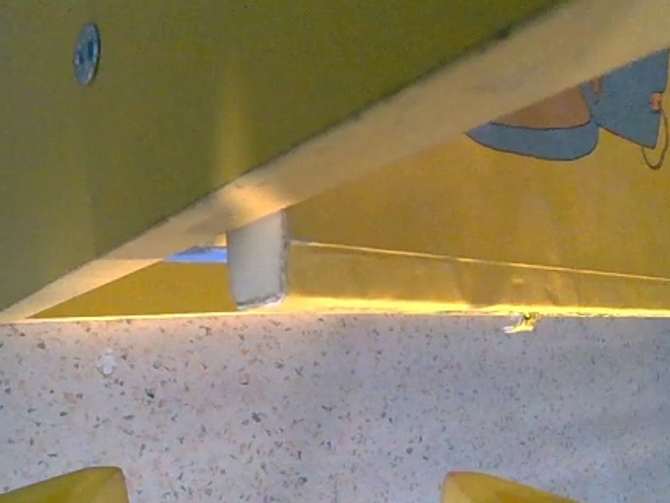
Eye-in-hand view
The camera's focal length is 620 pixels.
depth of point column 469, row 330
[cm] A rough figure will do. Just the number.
37
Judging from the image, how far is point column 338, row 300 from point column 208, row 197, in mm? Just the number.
26
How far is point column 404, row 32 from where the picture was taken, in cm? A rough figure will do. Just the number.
5
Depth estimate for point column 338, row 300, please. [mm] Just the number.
88
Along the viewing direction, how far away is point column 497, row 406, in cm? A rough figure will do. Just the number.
38
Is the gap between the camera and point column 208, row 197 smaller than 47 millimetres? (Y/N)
N
